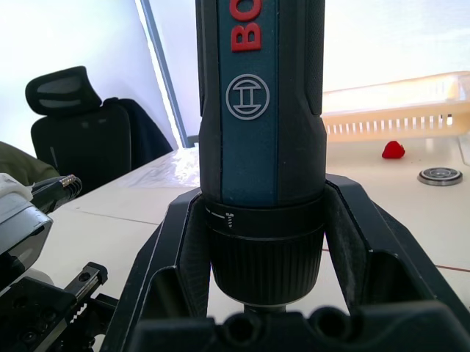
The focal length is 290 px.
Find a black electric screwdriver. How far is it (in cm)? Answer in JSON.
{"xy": [263, 136], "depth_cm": 7.5}
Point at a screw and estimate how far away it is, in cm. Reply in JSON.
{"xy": [85, 276], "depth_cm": 15.6}
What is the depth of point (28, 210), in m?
0.110
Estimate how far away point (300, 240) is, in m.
0.081
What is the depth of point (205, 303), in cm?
8.0
